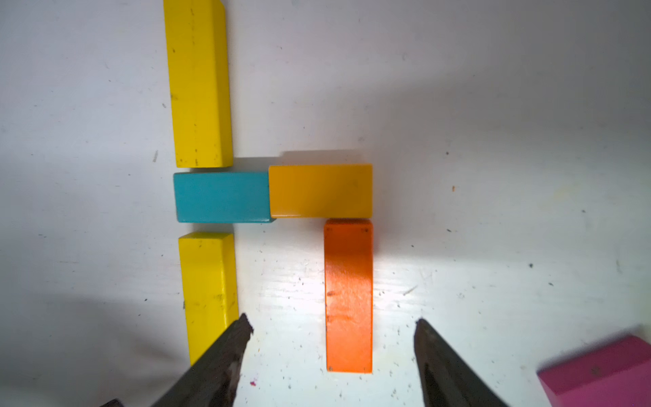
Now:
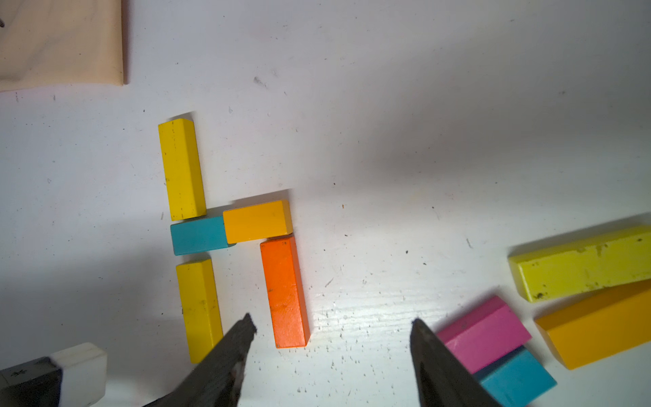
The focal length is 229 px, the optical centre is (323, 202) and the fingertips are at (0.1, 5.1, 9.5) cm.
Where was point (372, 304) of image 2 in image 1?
[466, 325]
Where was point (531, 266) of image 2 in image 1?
out of view
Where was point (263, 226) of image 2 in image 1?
[335, 199]
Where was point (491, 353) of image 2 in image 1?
out of view
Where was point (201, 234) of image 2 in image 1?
[227, 196]
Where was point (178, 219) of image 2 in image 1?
[188, 166]
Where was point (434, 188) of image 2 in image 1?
[592, 184]
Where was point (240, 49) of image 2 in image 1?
out of view
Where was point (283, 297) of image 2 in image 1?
[347, 305]
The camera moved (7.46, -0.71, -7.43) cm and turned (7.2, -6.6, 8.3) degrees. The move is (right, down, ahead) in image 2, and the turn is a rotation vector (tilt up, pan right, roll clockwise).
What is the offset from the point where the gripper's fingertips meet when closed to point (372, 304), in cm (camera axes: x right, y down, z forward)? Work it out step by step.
Same point in image 1: (466, 325)
Lens distortion: small
Corrected for the turn = (466, 325) rotated by (-7.2, 6.6, -8.3) degrees = (542, 350)
Parallax in x = 542 - 372 = 170 px
Pixels from centre = 542 - 323 = 219 px
Depth = (focal length * move right - pixels from centre * move ahead) / parallax = (229 * 7.46 - 219 * (-7.43)) / 170 = (1708.34 - (-1627.17)) / 170 = 3335.51 / 170 = 19.6 cm
Right of the camera ~ 4.2 cm
Down from the camera ~ 8.2 cm
From the fingertips = (right, down, depth) - fingertips = (4.2, 8.2, 19.6) - (0.1, 5.1, 9.5) = (4.1, 3.1, 10.1) cm
Between the fingers? no
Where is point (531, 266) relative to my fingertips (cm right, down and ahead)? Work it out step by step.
Same point in image 1: out of view, so can't triangulate
Depth ~ 16.4 cm
Right of the camera ~ 15.0 cm
Down from the camera ~ 4.3 cm
From the fingertips = (right, down, depth) - fingertips = (15.0, 4.3, 16.4) - (0.1, 5.1, 9.5) = (14.9, -0.8, 6.9) cm
Between the fingers? no
